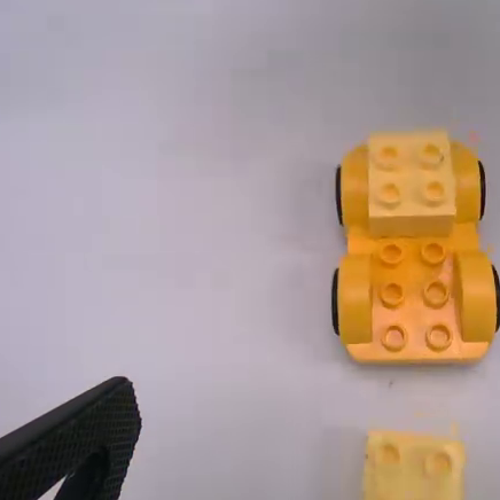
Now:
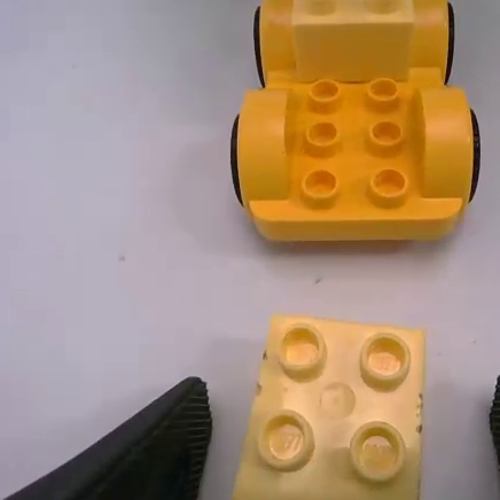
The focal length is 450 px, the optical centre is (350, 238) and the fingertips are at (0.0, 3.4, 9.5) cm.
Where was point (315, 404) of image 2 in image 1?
[399, 495]
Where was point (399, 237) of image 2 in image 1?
[446, 364]
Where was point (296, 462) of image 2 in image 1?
out of view
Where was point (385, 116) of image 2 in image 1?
[435, 273]
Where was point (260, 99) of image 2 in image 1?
[352, 269]
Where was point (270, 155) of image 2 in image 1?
[360, 315]
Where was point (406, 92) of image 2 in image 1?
[449, 247]
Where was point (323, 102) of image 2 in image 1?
[392, 263]
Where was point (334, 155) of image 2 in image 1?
[400, 306]
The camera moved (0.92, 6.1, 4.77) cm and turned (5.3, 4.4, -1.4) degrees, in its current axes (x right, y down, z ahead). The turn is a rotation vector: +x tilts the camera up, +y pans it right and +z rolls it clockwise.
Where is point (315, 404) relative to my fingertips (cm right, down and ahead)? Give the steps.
Match in image 1: (399, 495)
Lens distortion: small
With the camera's turn undone = (399, 495) rotated by (-5.3, -4.4, 1.4) degrees = (359, 553)
Shift in y = 553 − 404 = 149 px
Pixels from centre = 553 − 238 = 315 px
Depth = (focal length × move down − pixels from centre × move ahead) / shift = (450 × 6.1 − 315 × 4.77) / 149 = (2745 − 1502.55) / 149 = 1242.45 / 149 = 8.3 cm
Right of the camera = (x − centre x) × depth / focal length = (315 − 350) × 8.3 / 450 = -0.6 cm
Down from the camera = (y − centre y) × depth / focal length = (404 − 238) × 8.3 / 450 = 3.1 cm
From the fingertips = (right, down, depth) − fingertips = (-0.6, 3.1, 8.3) − (0.0, 3.4, 9.5) = (-0.6, -0.3, -1.2) cm
Between the fingers? yes
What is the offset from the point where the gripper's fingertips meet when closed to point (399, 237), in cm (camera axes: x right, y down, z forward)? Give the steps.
Match in image 1: (446, 364)
Lens distortion: small
With the camera's turn undone = (446, 364) rotated by (-5.3, -4.4, 1.4) degrees = (409, 410)
Shift in y = 410 − 237 = 173 px
Pixels from centre = 410 − 238 = 172 px
Depth = (focal length × move down − pixels from centre × move ahead) / shift = (450 × 6.1 − 172 × 4.77) / 173 = (2745 − 820.44) / 173 = 1924.56 / 173 = 11.1 cm
Right of the camera = (x − centre x) × depth / focal length = (399 − 350) × 11.1 / 450 = 1.2 cm
Down from the camera = (y − centre y) × depth / focal length = (237 − 238) × 11.1 / 450 = 0.0 cm
From the fingertips = (right, down, depth) − fingertips = (1.2, 0.0, 11.1) − (0.0, 3.4, 9.5) = (1.2, -3.4, 1.6) cm
Between the fingers? no
